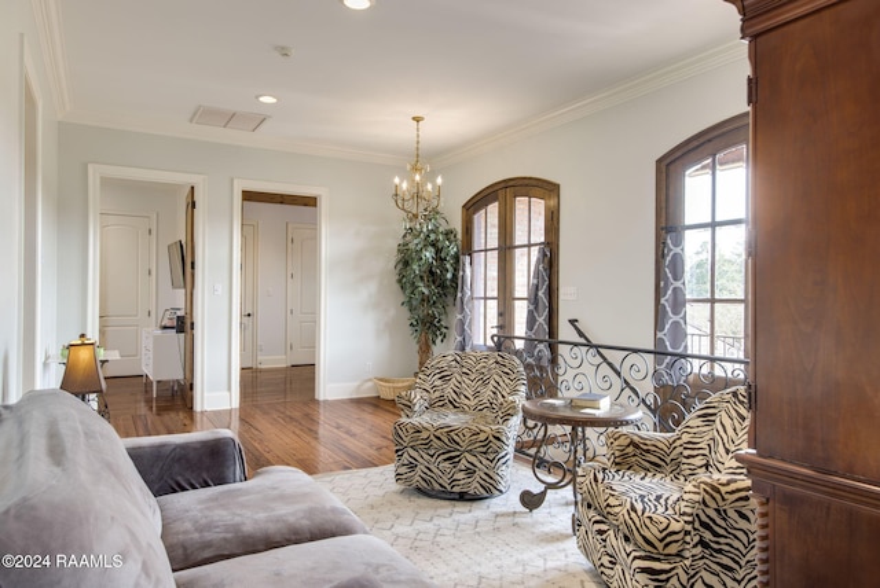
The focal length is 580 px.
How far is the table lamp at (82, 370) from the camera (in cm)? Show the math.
Opposite edges: (81, 337), (81, 395)
Real span ≈ 31.7 cm
Apparent span = 395 - 337 = 58 px
Depth = focal length * real span / apparent span = 580 * 31.7 / 58 = 317.0 cm
